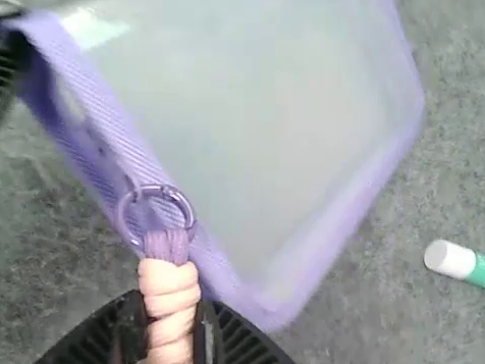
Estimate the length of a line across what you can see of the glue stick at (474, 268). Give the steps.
True size ≈ 1.8 cm
Endpoints: (470, 282), (479, 254)
Size in the image = sqrt((479 - 470)^2 + (282 - 254)^2) = 29 px
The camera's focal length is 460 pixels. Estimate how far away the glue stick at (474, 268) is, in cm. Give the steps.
Distance = focal length * true size / size in the image = 460 * 1.8 / 29 = 28.6 cm
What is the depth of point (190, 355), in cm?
12.6
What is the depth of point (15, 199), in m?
0.239
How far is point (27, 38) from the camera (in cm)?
14.2
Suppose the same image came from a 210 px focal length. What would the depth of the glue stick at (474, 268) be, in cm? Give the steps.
Distance = focal length * true size / size in the image = 210 * 1.8 / 29 = 13.0 cm
